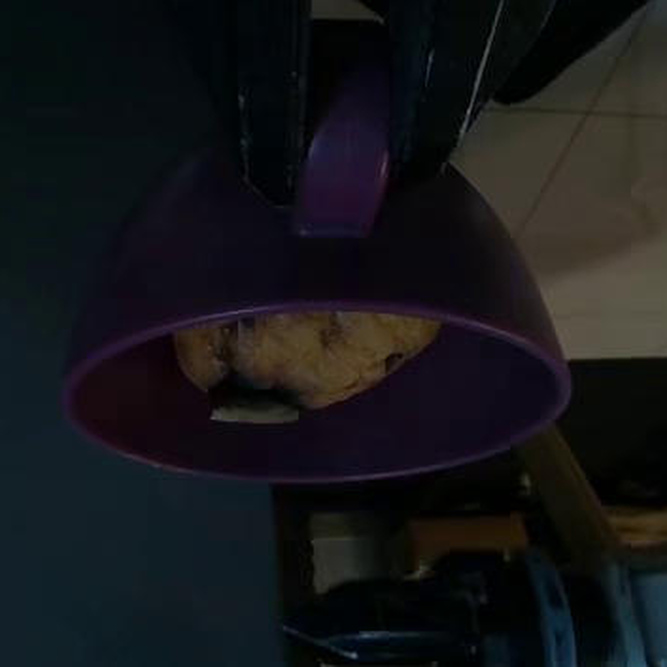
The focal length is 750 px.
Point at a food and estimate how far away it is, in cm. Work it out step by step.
Pixel: (265, 367)
Edge pixels: (192, 382), (429, 342)
Apparent size = √((429 − 192)² + (382 − 342)²) = 240 px
True size ≈ 5.3 cm
Distance from the camera = focal length × true size ÷ apparent size = 750 × 5.3 ÷ 240 = 16.6 cm
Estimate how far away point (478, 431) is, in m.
0.17
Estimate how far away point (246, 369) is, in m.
0.16
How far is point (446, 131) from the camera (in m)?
0.08
